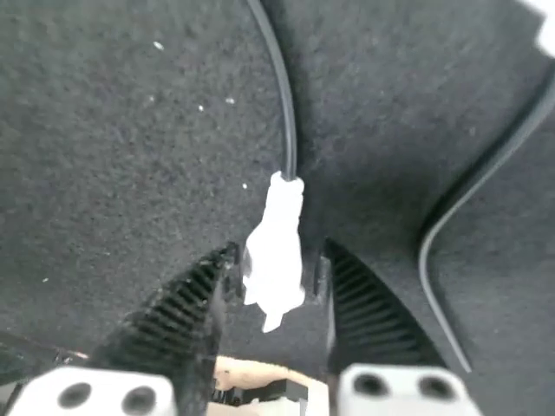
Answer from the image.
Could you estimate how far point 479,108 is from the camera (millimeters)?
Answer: Approx. 93 millimeters.
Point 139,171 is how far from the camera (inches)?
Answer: Approx. 4.5 inches.
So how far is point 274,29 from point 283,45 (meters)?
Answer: Approx. 0.004 meters.
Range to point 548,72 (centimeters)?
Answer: Approx. 8.7 centimeters.
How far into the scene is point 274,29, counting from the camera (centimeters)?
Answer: Approx. 8.7 centimeters.
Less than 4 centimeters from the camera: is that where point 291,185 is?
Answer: No.
